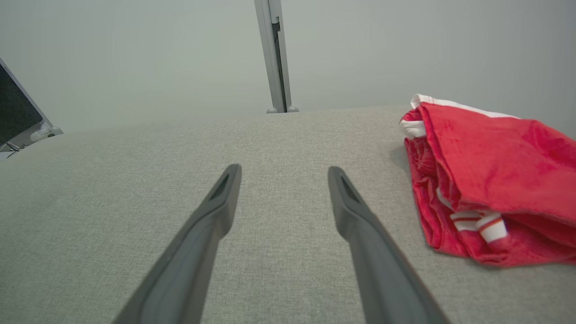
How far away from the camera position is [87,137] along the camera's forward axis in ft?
1.57

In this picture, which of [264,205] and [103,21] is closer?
[264,205]

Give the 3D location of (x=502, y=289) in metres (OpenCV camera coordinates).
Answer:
(0.164, 0.099, 0.157)

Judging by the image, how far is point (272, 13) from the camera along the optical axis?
22.67 inches

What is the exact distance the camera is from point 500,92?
612 millimetres

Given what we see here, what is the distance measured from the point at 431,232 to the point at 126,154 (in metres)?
0.45

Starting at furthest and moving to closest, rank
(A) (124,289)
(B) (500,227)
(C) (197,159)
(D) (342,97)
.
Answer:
(D) (342,97), (C) (197,159), (A) (124,289), (B) (500,227)

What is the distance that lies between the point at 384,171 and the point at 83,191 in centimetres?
41.0

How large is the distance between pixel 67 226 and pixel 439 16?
82.3cm

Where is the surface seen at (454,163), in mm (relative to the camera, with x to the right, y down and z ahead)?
(139, 4, 179)

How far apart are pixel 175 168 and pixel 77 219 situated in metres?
0.13

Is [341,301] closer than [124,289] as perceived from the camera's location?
Yes

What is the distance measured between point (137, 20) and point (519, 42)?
104.1cm

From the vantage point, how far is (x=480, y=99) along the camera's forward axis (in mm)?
633

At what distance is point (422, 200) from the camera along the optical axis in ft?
0.70

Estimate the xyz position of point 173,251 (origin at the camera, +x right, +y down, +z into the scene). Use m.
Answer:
(-0.034, 0.028, 0.065)

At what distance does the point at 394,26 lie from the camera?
0.56m

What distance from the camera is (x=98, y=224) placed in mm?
252

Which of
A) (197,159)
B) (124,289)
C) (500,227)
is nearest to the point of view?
(500,227)

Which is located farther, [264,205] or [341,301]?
[264,205]

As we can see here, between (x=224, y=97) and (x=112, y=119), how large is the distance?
1.630ft

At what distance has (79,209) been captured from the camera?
27.6 cm

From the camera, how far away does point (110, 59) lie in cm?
70.2
